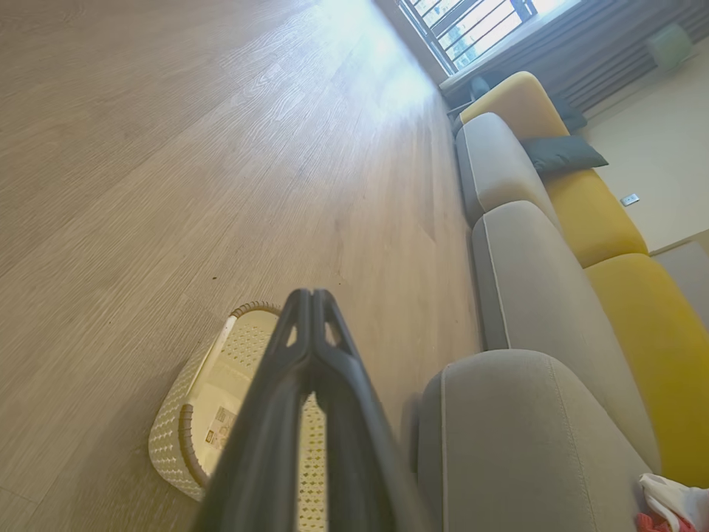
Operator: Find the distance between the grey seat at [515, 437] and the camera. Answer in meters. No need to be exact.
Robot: 0.65 m
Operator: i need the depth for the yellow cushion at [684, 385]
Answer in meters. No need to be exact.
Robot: 1.38 m
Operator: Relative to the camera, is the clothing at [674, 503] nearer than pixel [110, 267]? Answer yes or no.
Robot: No
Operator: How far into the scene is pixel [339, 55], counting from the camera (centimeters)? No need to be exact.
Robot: 170 cm
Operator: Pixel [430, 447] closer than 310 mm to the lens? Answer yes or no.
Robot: No
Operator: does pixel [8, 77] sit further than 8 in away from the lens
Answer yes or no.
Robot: Yes
